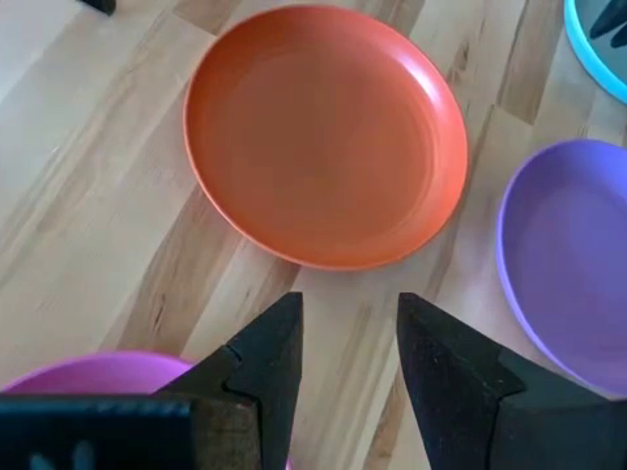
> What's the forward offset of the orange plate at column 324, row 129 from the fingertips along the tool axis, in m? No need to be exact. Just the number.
0.23
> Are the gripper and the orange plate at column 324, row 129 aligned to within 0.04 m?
yes
